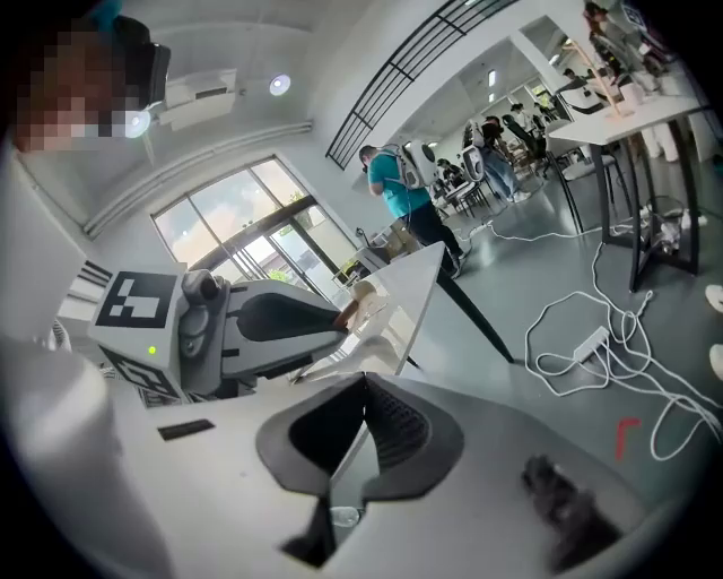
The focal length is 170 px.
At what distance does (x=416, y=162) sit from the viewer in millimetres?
1248

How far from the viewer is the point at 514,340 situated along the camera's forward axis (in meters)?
0.779

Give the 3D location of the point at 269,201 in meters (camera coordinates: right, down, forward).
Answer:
(-2.493, -2.231, 3.810)

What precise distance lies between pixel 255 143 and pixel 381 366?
609.9 centimetres

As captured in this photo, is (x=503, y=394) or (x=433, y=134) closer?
(x=503, y=394)

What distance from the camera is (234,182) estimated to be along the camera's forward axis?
11.042ft

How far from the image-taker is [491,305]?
3.655ft

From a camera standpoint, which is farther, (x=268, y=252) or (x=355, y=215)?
(x=355, y=215)

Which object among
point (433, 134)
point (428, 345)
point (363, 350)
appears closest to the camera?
point (363, 350)

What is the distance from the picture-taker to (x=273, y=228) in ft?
12.085

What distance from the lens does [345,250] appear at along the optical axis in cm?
470.4

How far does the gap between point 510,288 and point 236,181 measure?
5772mm

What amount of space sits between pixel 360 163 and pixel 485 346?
5193mm

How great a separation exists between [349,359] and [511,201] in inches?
126.23

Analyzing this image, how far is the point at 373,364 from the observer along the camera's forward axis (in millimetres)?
273

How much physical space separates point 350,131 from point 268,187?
2.770 metres

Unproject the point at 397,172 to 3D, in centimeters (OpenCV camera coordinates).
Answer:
(28.8, -105.1, 136.8)

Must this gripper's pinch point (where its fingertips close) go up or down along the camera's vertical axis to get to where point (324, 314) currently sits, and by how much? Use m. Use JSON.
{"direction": "up", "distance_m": 0.028}

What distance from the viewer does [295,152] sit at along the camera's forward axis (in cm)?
413.1

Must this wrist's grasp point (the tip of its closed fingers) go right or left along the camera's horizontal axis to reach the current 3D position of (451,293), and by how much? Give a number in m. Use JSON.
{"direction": "right", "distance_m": 0.299}

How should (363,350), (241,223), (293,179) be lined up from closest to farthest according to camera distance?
1. (363,350)
2. (241,223)
3. (293,179)

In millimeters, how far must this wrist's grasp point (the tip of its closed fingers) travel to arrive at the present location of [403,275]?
446

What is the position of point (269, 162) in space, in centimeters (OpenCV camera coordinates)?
(-285.9, -373.8, 399.8)

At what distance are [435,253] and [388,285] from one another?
178 mm

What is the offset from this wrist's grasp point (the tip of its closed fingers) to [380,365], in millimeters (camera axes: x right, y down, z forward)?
(31, 72, 152)

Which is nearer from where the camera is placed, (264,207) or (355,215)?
(264,207)

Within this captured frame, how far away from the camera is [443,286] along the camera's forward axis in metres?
0.536
